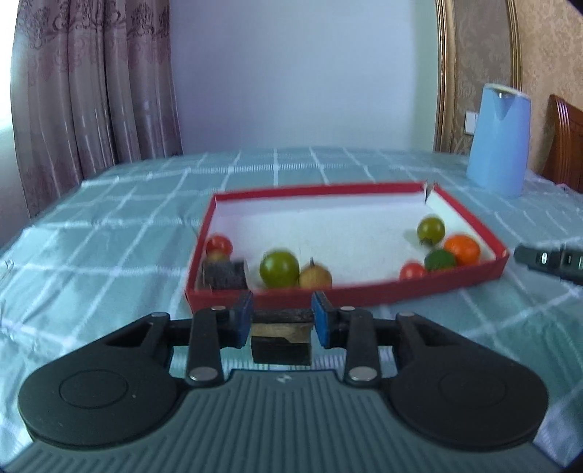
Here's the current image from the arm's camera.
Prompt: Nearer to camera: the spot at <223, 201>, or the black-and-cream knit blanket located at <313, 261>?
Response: Not visible

Prompt: How far does the pale wall located at <292, 73> lie from the point of view of this shot (centimeters)? Leave out the unit.
Response: 99.4

